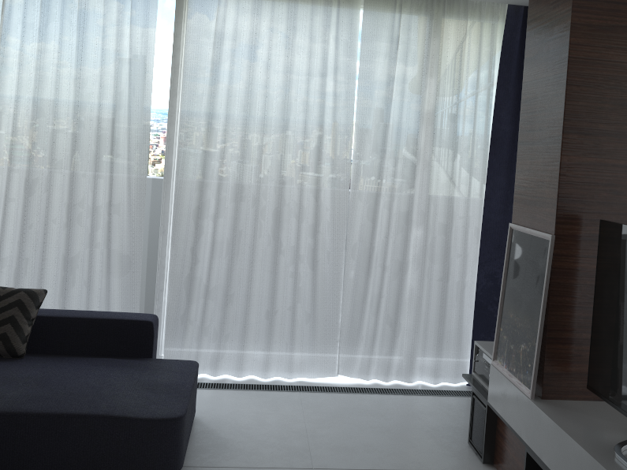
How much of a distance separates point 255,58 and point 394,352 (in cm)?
211

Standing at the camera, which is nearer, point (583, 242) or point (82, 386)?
point (583, 242)

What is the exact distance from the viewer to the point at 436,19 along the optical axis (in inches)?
176

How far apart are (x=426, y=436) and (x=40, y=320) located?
217 cm

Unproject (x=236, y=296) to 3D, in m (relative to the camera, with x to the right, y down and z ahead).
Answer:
(-0.49, 0.39, 4.57)

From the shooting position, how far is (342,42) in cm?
442

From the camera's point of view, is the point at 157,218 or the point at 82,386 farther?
the point at 157,218

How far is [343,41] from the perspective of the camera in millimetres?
4420

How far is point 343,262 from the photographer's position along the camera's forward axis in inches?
180

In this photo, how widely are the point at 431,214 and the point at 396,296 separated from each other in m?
0.59

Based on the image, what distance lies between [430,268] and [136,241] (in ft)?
6.29

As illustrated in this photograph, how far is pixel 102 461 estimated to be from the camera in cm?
313

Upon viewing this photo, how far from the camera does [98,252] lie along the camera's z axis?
4518 millimetres

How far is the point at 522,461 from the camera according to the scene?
3.19 metres

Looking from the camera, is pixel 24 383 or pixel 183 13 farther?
pixel 183 13

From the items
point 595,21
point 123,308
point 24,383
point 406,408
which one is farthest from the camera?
point 123,308

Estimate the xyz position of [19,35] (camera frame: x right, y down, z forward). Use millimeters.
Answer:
(-1831, -1240, 4322)

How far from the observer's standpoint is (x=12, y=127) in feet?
14.3

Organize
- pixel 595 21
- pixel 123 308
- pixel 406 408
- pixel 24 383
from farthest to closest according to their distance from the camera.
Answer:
1. pixel 123 308
2. pixel 406 408
3. pixel 24 383
4. pixel 595 21

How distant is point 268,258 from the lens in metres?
4.55

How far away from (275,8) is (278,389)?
7.88 ft

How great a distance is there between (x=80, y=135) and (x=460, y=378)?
2942 mm

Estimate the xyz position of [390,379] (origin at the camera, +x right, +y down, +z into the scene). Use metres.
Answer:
(0.51, 0.95, 4.69)
